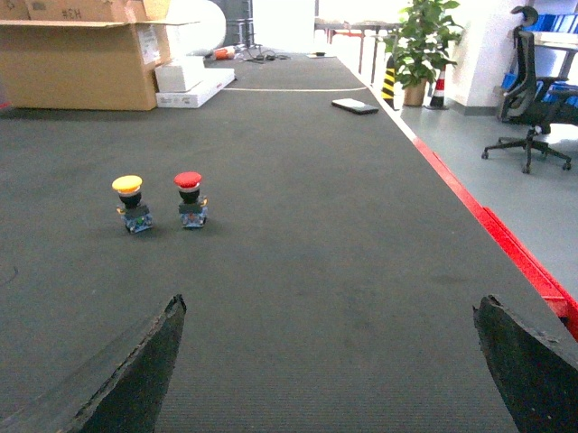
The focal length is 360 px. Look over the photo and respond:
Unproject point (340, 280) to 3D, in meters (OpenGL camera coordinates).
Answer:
(0.056, -0.069, -0.448)

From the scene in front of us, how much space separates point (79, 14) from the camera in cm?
104.2

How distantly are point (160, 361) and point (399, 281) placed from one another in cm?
39.8

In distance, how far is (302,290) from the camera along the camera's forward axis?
0.43m

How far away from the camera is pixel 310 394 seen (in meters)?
0.32

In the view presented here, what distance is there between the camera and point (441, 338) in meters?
0.37

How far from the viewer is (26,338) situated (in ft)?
1.20

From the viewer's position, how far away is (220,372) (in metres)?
0.34

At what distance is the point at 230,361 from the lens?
0.35 meters

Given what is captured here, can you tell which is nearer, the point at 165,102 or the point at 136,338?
the point at 136,338

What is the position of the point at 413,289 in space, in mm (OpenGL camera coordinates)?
(142, -78, -436)

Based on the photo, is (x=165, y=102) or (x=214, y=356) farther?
(x=165, y=102)

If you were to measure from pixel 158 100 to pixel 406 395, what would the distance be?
3.808 ft

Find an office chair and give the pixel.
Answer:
[533, 90]

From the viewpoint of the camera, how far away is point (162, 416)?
0.30 m

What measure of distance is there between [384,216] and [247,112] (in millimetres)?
724

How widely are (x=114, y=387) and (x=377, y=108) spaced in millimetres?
1200

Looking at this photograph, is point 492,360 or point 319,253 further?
point 319,253
